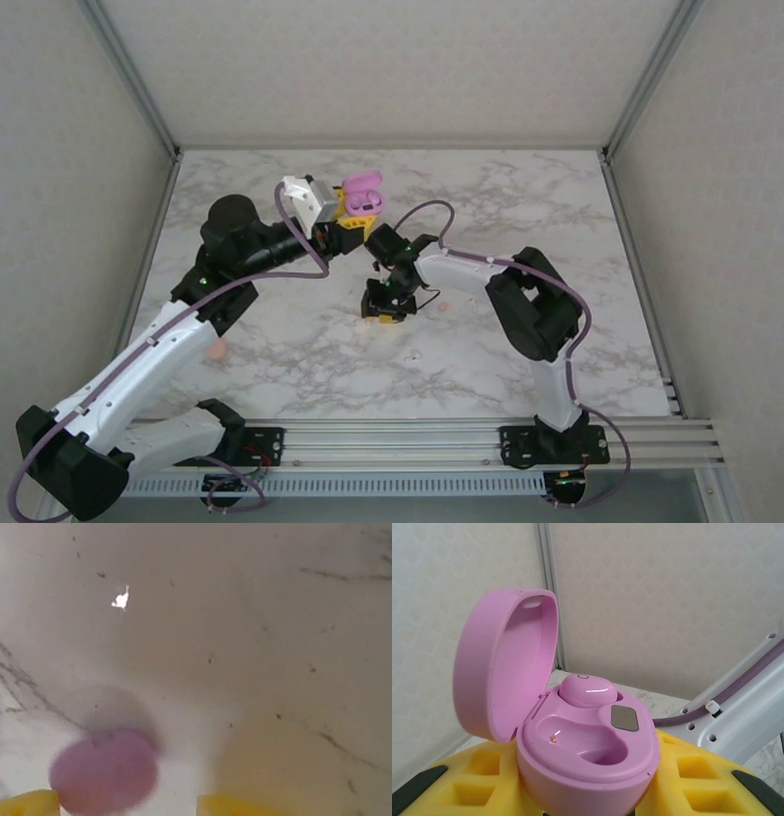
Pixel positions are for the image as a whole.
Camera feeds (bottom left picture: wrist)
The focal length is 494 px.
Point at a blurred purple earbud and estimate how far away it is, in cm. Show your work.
Location: (105, 773)
Opposite edges: (93, 732), (120, 814)
Span in the image = √((120 - 93)² + (814 - 732)²) = 86 px
Actual span ≈ 1.7 cm
Depth = focal length × actual span / span in the image = 494 × 1.7 / 86 = 9.8 cm
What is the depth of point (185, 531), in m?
0.072
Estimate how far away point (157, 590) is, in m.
0.079
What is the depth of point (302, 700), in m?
0.077
